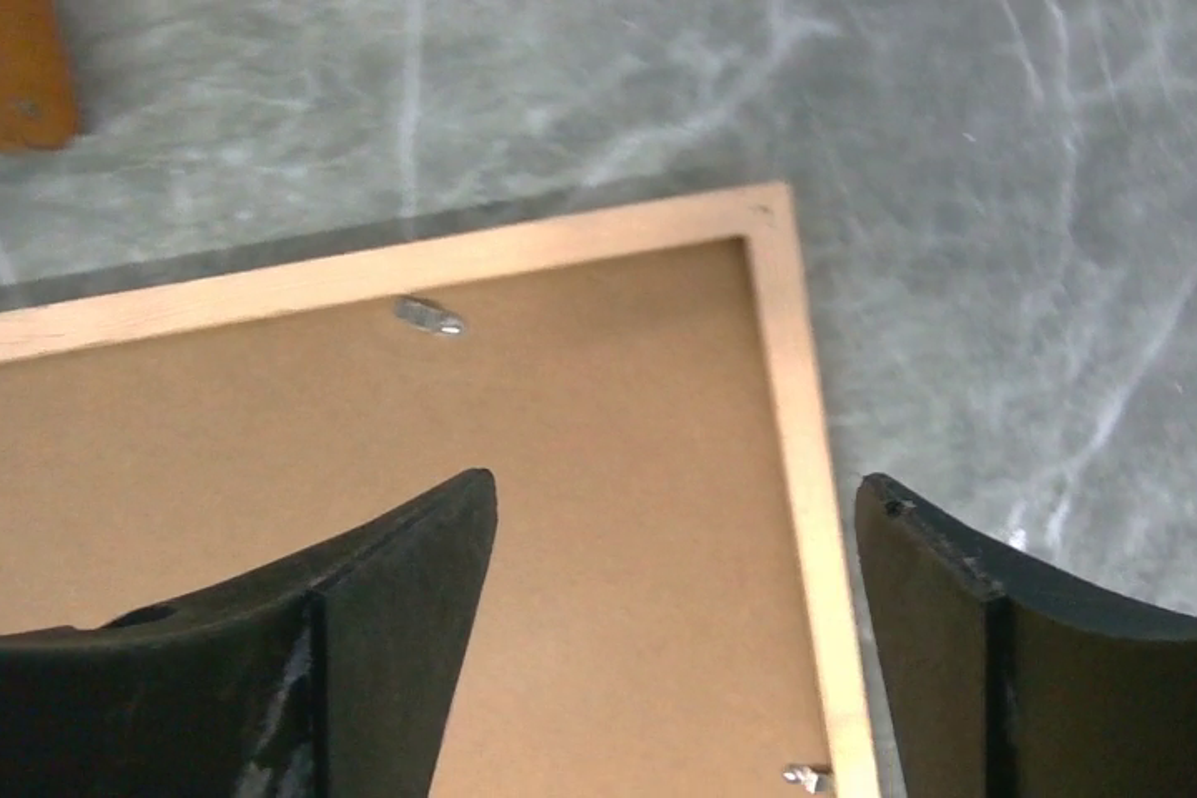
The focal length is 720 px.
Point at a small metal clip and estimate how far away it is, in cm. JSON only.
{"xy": [423, 315], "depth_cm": 23.4}
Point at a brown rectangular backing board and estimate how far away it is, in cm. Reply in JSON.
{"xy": [203, 448], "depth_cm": 24.2}
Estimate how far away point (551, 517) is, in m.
0.25
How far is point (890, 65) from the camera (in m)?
0.24
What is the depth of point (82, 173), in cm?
23.5
